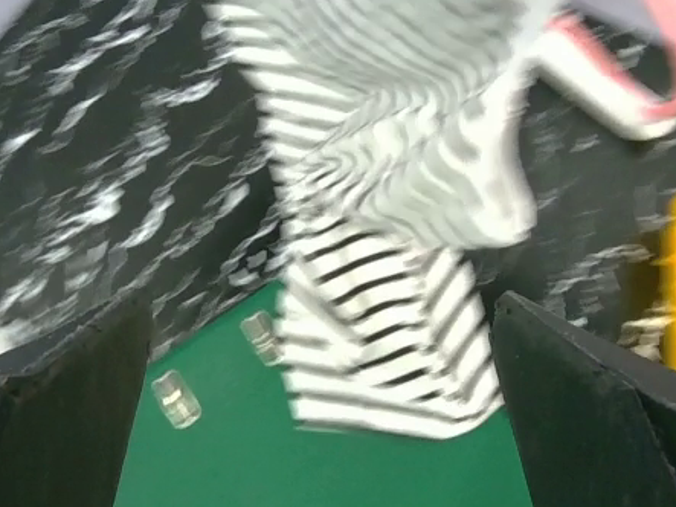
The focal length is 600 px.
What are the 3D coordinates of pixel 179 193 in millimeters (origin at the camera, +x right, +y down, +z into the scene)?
(-151, -58, 565)

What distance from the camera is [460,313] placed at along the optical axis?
0.457 metres

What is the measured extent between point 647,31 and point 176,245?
0.485 metres

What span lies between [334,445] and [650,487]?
386 millimetres

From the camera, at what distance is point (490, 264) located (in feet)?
1.719

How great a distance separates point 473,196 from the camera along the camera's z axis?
27.5 cm

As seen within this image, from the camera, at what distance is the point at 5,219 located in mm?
571

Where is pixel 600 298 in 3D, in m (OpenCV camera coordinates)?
(0.221, 0.038, 0.509)

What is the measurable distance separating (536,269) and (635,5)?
0.856 ft

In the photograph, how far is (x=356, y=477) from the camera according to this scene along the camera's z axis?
0.446 m

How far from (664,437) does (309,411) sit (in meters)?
0.377

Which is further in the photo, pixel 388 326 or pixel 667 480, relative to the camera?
pixel 388 326

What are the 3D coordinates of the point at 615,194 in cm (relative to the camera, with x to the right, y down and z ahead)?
(24.7, -5.3, 53.3)

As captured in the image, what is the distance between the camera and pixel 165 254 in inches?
21.60

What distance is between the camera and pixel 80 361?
4.23 inches

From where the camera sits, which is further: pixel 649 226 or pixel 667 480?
pixel 649 226

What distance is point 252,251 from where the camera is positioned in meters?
0.543

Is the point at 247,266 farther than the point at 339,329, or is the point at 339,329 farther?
the point at 247,266

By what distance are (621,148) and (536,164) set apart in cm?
7.9

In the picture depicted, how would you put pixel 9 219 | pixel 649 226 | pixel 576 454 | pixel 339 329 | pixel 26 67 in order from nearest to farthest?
1. pixel 576 454
2. pixel 339 329
3. pixel 649 226
4. pixel 9 219
5. pixel 26 67

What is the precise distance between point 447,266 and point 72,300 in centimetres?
33.9

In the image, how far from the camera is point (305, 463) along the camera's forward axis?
1.458 ft

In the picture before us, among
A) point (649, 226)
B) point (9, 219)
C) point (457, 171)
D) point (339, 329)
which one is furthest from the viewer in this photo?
point (9, 219)
